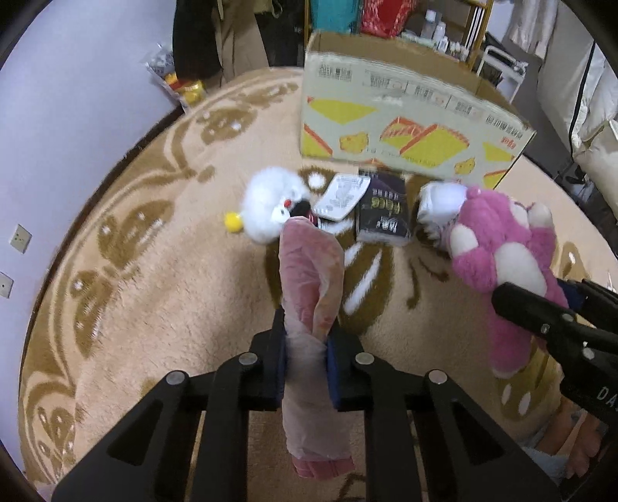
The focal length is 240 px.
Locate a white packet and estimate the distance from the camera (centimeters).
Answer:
[340,197], 19.9 centimeters

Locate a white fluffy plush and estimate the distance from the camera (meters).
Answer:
[270, 208], 0.167 meters

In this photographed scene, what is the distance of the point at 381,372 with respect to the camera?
0.231ft

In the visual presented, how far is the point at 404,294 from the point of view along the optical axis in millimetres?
185

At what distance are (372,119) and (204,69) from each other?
91.5cm

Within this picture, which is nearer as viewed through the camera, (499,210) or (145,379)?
(499,210)

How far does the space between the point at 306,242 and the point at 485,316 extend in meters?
0.20

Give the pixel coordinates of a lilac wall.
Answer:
(58,135)

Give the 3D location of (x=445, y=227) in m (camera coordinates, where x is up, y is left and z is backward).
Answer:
(0.021, -0.119, -0.176)

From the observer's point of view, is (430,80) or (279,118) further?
(279,118)

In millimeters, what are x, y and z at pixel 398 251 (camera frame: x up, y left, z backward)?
(0, -82, -201)

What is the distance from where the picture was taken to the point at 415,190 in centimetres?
22.7

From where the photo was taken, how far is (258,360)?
0.256ft

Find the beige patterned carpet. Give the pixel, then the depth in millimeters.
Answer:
[154,290], 171 millimeters

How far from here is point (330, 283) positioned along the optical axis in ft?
0.33

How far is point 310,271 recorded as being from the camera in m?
0.10

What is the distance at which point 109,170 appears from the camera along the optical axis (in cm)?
74.2

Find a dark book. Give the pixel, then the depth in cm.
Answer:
[382, 212], 18.7 cm

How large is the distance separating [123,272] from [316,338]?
0.654 ft

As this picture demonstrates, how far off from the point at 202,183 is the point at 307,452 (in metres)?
0.25

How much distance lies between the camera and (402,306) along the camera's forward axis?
180 mm

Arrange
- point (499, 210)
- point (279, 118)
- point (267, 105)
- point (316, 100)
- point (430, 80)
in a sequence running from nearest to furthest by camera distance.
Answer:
point (499, 210)
point (430, 80)
point (316, 100)
point (279, 118)
point (267, 105)
